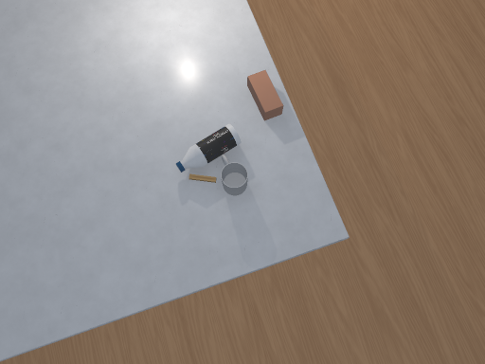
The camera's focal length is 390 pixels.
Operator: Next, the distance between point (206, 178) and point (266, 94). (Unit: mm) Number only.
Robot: 305
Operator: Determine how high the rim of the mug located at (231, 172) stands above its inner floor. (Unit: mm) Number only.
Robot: 73
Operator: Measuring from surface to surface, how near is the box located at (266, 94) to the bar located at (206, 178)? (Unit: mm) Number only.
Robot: 229
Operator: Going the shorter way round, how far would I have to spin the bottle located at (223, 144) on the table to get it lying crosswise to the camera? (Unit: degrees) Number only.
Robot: 34
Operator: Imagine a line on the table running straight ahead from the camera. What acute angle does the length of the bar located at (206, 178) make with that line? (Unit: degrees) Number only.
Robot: 82
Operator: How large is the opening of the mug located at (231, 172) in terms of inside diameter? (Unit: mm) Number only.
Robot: 69
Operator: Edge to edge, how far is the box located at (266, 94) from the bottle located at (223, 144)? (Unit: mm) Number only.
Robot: 105
